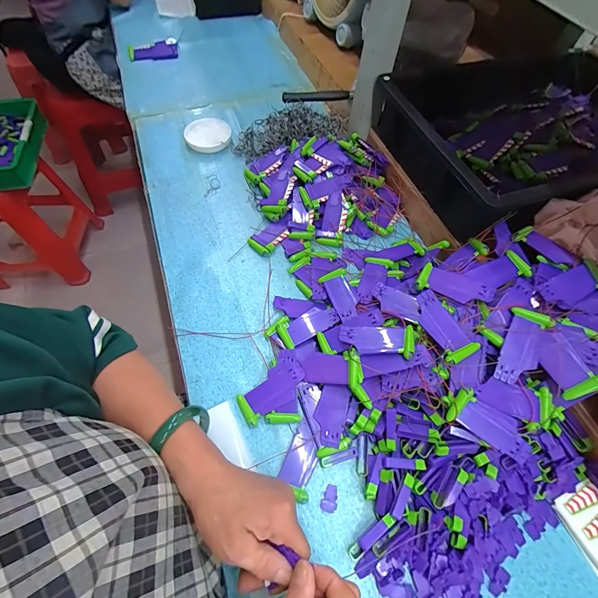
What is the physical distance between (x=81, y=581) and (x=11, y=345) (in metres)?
0.17

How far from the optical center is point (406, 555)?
1.068ft

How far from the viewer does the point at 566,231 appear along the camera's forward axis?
1.393ft

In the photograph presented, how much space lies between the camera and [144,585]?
0.22 m

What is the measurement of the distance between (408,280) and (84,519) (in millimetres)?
419

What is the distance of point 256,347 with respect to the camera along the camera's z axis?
0.45 metres

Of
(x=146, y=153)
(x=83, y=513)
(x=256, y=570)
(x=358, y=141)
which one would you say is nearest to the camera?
(x=83, y=513)

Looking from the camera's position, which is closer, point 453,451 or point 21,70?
point 453,451

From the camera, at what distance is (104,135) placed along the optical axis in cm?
161.0

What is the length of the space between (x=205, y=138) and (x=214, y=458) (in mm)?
596

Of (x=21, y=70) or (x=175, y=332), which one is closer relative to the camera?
(x=175, y=332)

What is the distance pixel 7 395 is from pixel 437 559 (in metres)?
0.40

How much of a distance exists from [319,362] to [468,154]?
43.7 cm

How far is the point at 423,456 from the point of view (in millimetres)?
360

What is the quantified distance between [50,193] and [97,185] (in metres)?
0.22

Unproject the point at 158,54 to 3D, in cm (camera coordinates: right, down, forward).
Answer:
(-36.6, -63.6, 83.8)

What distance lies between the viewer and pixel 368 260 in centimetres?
49.4

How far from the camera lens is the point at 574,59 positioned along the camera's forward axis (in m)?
0.59

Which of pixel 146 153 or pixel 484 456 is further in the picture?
pixel 146 153

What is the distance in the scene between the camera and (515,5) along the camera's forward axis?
76.4 cm

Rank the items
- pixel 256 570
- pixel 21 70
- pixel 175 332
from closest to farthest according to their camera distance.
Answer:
pixel 256 570 < pixel 175 332 < pixel 21 70

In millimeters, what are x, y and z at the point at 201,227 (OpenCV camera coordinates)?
(-167, -122, 549)

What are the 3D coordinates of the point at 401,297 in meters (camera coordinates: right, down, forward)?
(0.137, -0.001, 0.431)
